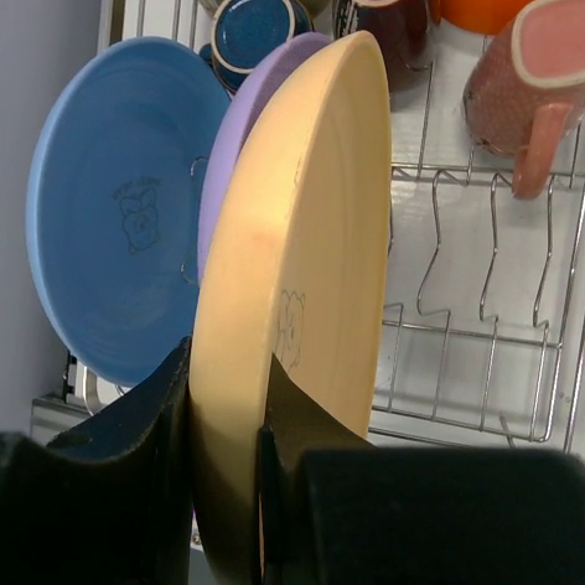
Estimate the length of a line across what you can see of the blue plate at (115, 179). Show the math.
Real size ≈ 17.2 cm
Opposite edges: (92, 369), (145, 37)
Apparent size = √((145 − 92)² + (369 − 37)²) = 336 px
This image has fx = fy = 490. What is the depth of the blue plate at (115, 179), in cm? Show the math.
Depth = focal length × real size / apparent size = 490 × 17.2 / 336 = 25.1 cm
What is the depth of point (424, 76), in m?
0.341
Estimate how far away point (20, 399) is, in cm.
44.6
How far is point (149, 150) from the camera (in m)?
0.281
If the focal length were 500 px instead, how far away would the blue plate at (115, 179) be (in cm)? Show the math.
Depth = focal length × real size / apparent size = 500 × 17.2 / 336 = 25.6 cm
